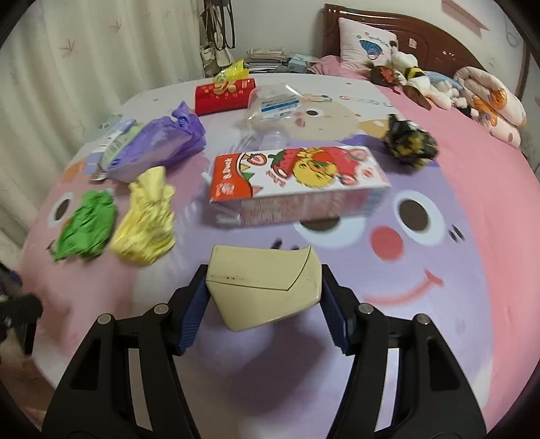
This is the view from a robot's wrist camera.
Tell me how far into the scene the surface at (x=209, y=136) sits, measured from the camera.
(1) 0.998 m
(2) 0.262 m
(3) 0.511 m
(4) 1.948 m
(2)
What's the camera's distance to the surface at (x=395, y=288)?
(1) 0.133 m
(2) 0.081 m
(1)
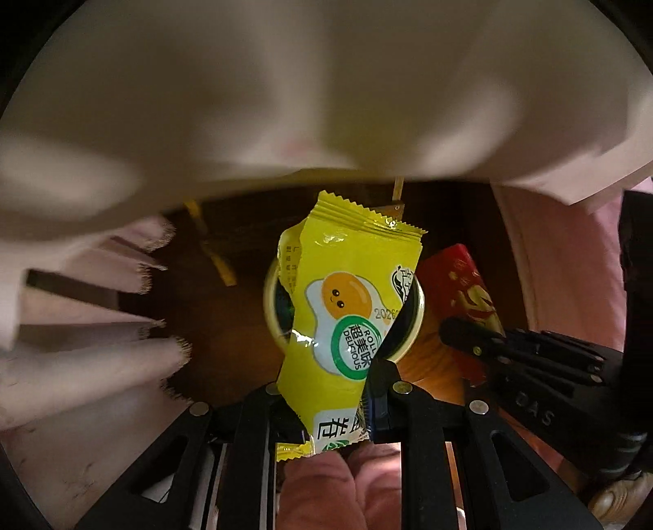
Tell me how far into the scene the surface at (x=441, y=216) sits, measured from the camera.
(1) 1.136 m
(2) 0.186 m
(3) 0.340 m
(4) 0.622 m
(4)
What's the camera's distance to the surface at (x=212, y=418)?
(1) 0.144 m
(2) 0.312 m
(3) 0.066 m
(3)
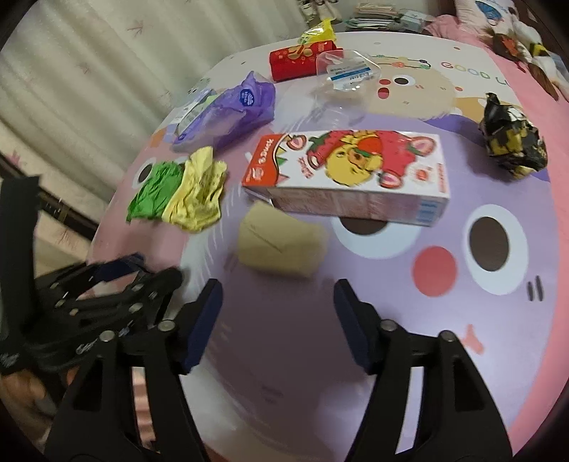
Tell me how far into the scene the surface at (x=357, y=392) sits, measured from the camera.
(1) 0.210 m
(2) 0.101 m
(2)
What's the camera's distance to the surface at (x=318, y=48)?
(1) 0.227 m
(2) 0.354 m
(1)
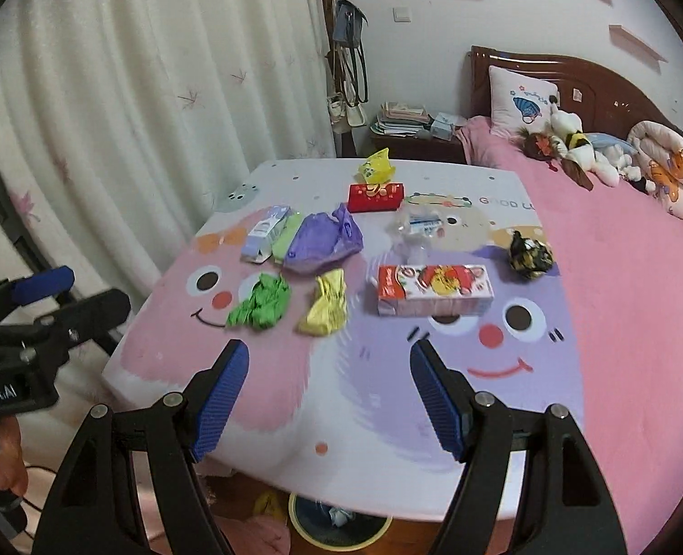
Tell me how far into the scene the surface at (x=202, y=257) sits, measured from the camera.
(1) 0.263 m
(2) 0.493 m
(2)
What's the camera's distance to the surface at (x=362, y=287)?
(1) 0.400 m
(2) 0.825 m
(1)
